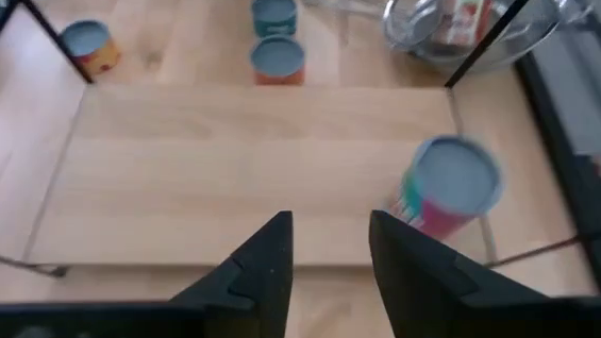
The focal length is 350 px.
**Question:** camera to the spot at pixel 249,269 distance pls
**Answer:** 0.067 m

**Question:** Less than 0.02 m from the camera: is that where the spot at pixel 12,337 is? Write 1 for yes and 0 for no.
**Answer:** 0

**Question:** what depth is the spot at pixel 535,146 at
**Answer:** 0.414 m

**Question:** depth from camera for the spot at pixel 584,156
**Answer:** 0.393 m

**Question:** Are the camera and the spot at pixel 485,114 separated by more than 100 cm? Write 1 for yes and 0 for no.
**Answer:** 0

